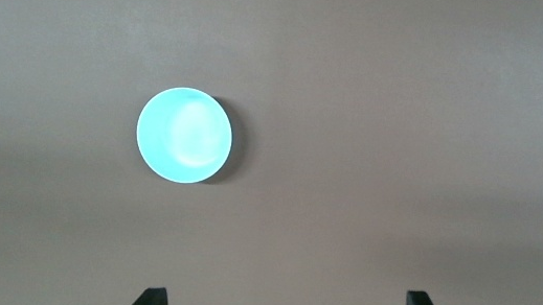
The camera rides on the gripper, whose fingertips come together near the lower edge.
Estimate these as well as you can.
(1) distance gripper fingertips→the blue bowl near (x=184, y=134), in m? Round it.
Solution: 0.42 m away.
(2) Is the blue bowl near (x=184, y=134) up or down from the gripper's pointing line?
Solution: The gripper should go up.
